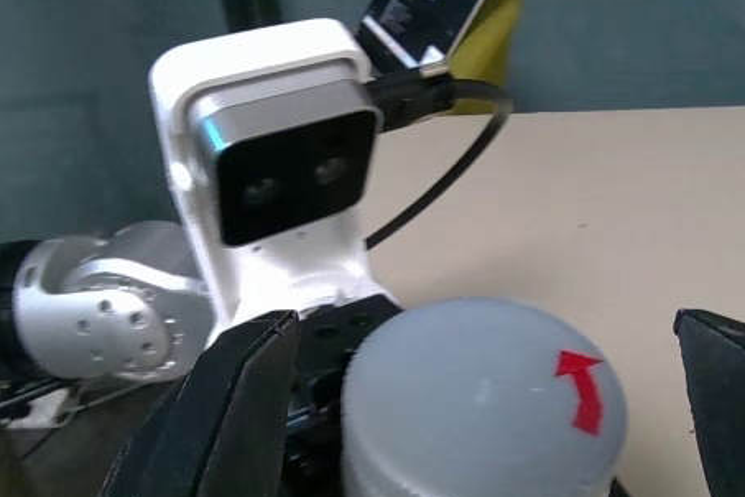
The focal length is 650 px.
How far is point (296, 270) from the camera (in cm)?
19.5
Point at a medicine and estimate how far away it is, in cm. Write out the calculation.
Position in the image: (484, 410)
Endpoints: (344, 450), (619, 450)
Size in pixels = 619 - 344 = 275 px
Physical size ~ 4.9 cm
Distance = focal length * physical size / size in pixels = 650 * 4.9 / 275 = 11.6 cm
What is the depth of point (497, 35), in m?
0.596
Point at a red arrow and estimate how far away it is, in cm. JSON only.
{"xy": [574, 366], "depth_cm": 12.5}
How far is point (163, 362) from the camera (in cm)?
24.4
